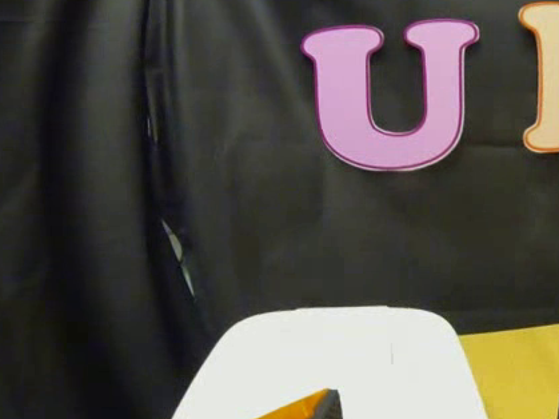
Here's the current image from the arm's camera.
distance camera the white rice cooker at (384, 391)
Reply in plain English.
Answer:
Around 27.1 centimeters.
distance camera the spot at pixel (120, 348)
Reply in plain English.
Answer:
Around 68.0 centimeters.
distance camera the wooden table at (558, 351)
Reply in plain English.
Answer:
Around 50.2 centimeters.
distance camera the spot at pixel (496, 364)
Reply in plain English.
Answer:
Around 51.6 centimeters.
